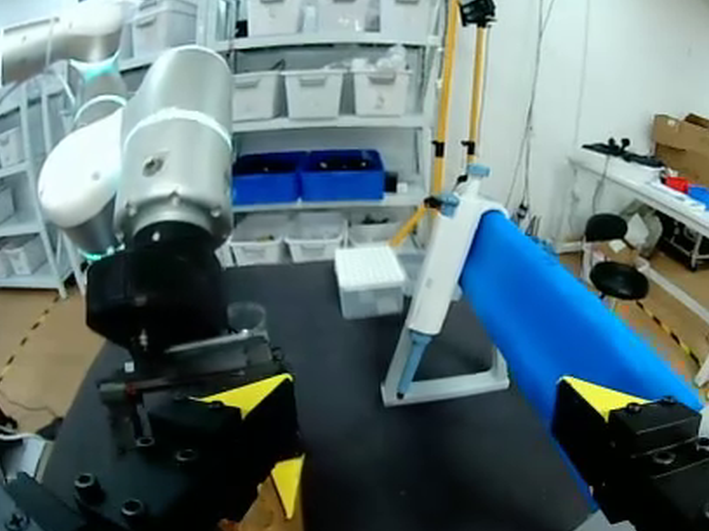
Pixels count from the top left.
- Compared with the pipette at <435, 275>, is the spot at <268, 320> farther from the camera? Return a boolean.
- true
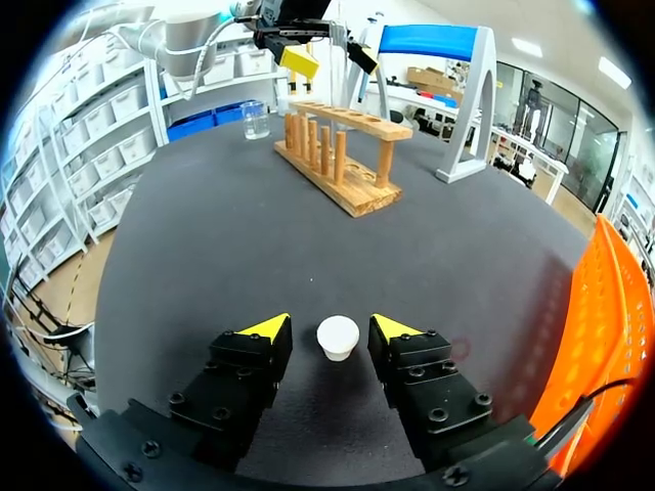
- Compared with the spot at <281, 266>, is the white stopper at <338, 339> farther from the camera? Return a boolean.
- false
